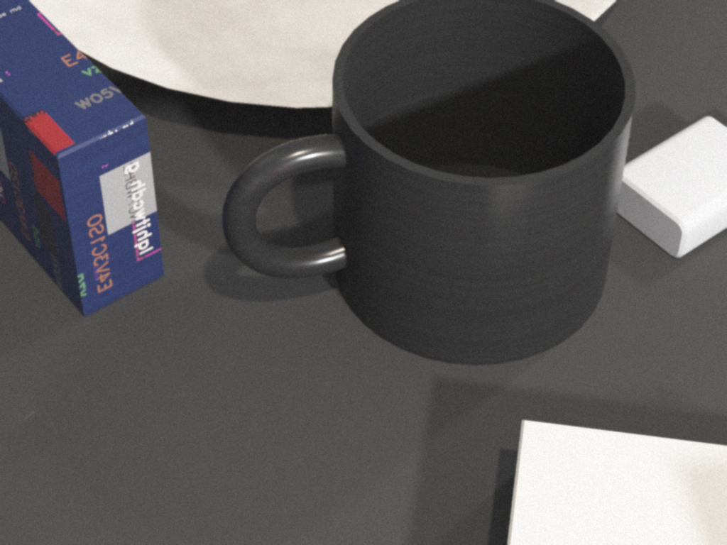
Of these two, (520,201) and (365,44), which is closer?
(520,201)

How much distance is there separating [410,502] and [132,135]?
0.437ft

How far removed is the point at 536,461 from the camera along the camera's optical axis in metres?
0.47

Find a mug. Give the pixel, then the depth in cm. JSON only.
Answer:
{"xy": [451, 231], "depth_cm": 48.4}

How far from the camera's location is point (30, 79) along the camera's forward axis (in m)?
0.51

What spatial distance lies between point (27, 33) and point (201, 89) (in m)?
0.07

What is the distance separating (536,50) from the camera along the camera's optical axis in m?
0.54

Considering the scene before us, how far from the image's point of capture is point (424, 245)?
1.613 feet

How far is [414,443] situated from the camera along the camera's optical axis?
505 mm

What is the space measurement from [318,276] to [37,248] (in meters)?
0.09

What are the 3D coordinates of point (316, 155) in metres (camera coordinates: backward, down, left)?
(-0.492, -0.033, 0.014)

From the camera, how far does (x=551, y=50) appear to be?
0.53m

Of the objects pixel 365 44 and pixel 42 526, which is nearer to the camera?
pixel 42 526

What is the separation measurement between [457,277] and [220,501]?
3.68 inches

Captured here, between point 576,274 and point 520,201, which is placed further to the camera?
point 576,274

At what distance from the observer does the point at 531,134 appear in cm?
56.3

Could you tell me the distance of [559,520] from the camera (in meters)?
0.46

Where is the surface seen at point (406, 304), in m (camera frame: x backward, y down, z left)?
(-0.513, 0.009, -0.013)
